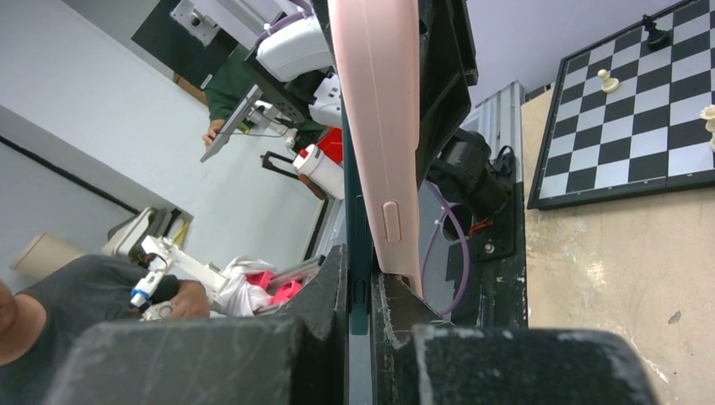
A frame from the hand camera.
From the viewpoint of this shot, is the pink case at column 379, row 126 under 0.03 metres away? Write 1 for yes and 0 for no.
0
How far is pixel column 541, row 180 from where the picture was taken? Tell me briefly.
Looks like 0.512 metres.
Does pixel column 96, row 170 or pixel column 687, row 361 sit farther from the camera? Tell me briefly.
I think pixel column 96, row 170.
Hey, which is nearer the camera, pixel column 411, row 296 or pixel column 169, row 224? Tell me briefly.
Pixel column 411, row 296 sits closer.
Of pixel column 277, row 209 and pixel column 619, row 284, which one is farther from the camera? Tell me briefly.
pixel column 277, row 209
